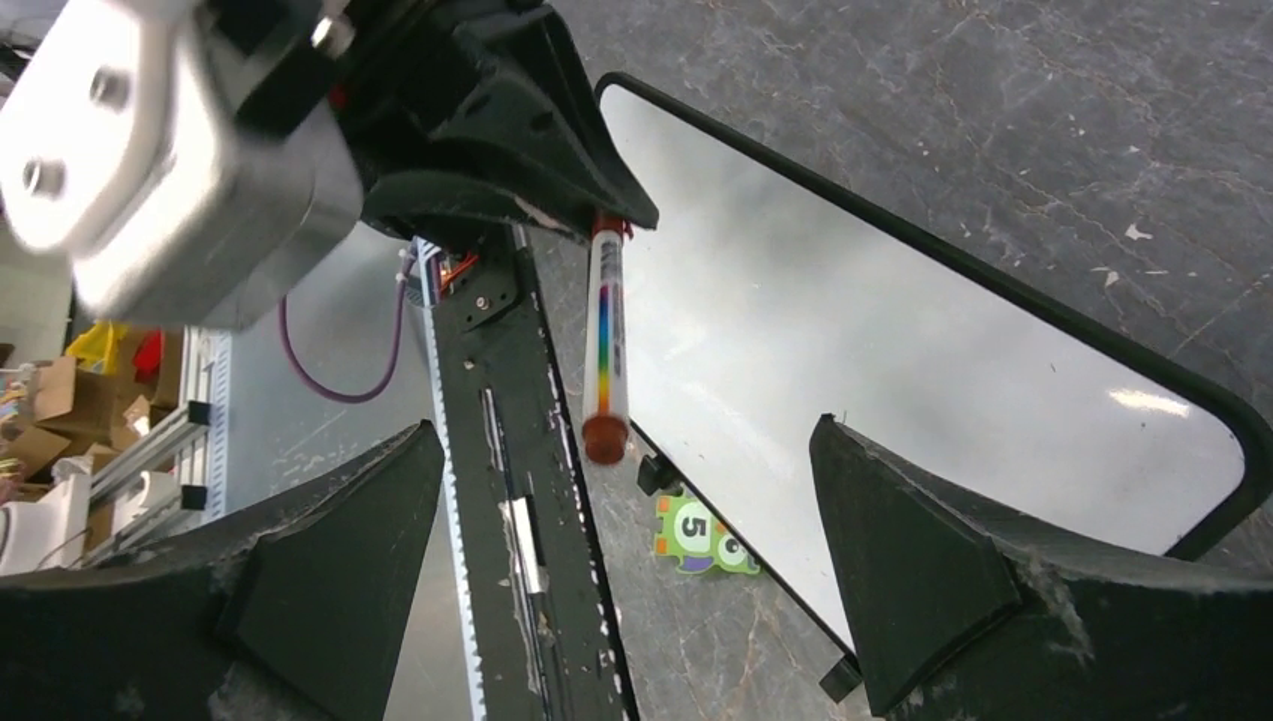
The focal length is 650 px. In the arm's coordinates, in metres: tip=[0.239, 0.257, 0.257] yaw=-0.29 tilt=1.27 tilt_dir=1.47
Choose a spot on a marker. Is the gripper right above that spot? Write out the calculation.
Marker: pixel (607, 431)
Spot straight below the gripper: (626, 435)
Offset right in the image ≈ 0.001 m
Offset up in the image ≈ -0.002 m
Image right, in the arm's axes = (cos(yaw), sin(yaw)) = (cos(-0.29), sin(-0.29)) = (0.958, -0.286)
Image up, in the arm's axes = (-sin(yaw), cos(yaw)) = (0.286, 0.958)
Move = offset right × image right + offset up × image up = 0.001 × (0.958, -0.286) + (-0.002) × (0.286, 0.958) = (0.000, -0.002) m
Target = tip + move = (0.239, 0.257) + (0.000, -0.002) = (0.239, 0.255) m
Length of the move = √(0.000² + (-0.002)²) = 0.002 m
Lined up (within 0.02 m)? 0.002 < 0.02, so yes
